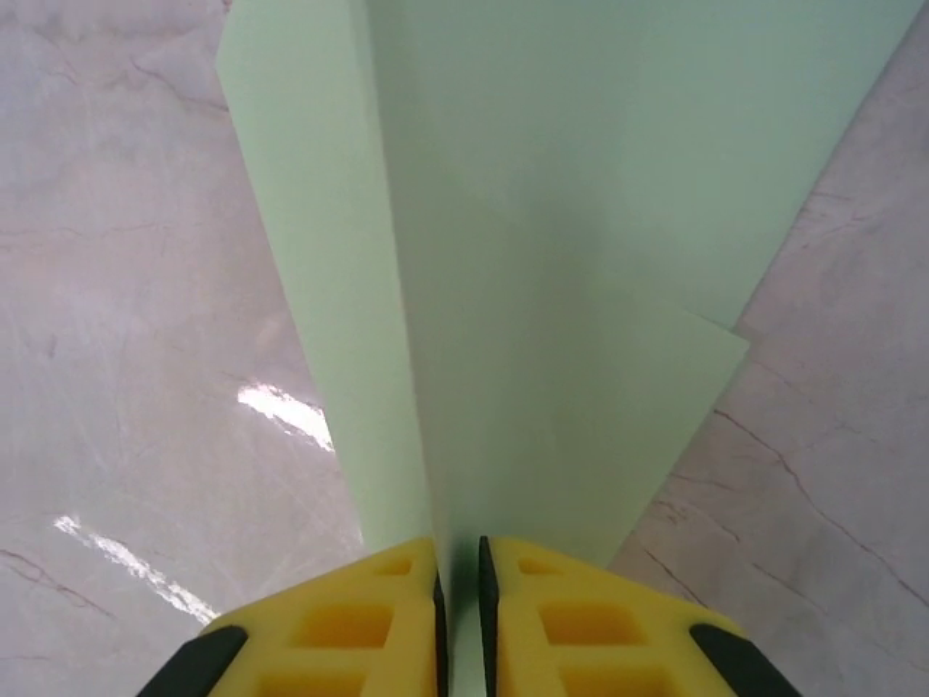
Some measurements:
Please tell me the depth of the paper seen at (581, 218) as seen from the camera. 3.2 in
Please report the up or down distance, in the wrist camera image, between the gripper's pointing line and the paper seen at (581, 218). Up by 2.1 in
